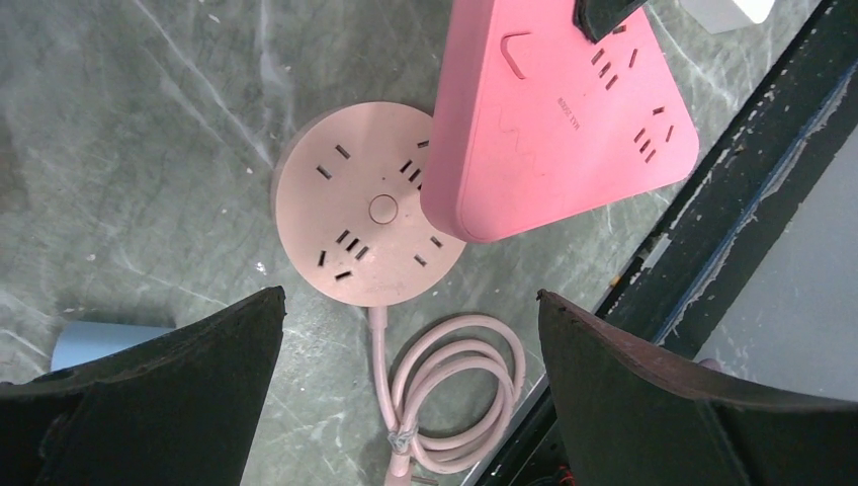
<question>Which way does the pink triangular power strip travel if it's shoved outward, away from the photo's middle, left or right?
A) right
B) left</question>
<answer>A</answer>
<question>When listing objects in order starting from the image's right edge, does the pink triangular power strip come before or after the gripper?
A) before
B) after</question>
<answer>A</answer>
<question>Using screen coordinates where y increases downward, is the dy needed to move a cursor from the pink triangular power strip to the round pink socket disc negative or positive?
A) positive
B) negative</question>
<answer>A</answer>
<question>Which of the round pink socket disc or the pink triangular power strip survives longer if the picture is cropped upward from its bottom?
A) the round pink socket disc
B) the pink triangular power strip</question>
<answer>B</answer>
